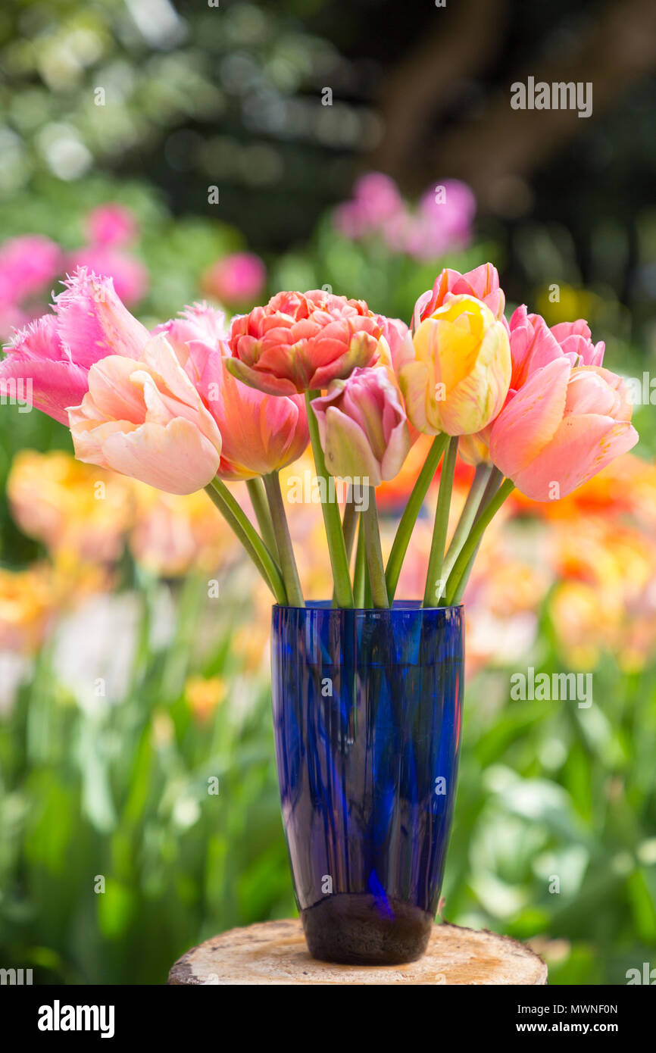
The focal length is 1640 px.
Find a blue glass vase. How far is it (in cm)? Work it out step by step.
Pixel: (367, 769)
Edge pixels: (367, 610), (367, 961)
Size in pixels = 961 - 610 = 351 px
Physical size ~ 17.5 cm
Depth = focal length * physical size / size in pixels = 1640 * 17.5 / 351 = 81.8 cm
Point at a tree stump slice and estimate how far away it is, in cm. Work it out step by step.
Pixel: (297, 963)
Edge pixels: (180, 959), (543, 963)
Size in pixels = sqrt((543 - 180)**2 + (963 - 959)**2) = 363 px
Physical size ~ 19.5 cm
Depth = focal length * physical size / size in pixels = 1640 * 19.5 / 363 = 88.1 cm
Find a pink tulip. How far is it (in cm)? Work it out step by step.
Pixel: (236, 401)
Edge pixels: (181, 317), (282, 467)
Size in pixels = sqrt((282 - 181)**2 + (467 - 317)**2) = 181 px
Physical size ~ 9.1 cm
Depth = focal length * physical size / size in pixels = 1640 * 9.1 / 181 = 82.5 cm
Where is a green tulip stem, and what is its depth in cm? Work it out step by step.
Pixel: (331, 516)
Edge pixels: (307, 392), (348, 607)
Size in pixels = sqrt((348 - 307)**2 + (607 - 392)**2) = 219 px
Physical size ~ 11.0 cm
Depth = focal length * physical size / size in pixels = 1640 * 11.0 / 219 = 82.4 cm
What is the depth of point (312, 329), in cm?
77.4
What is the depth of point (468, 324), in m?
0.778
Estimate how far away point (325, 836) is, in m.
0.817
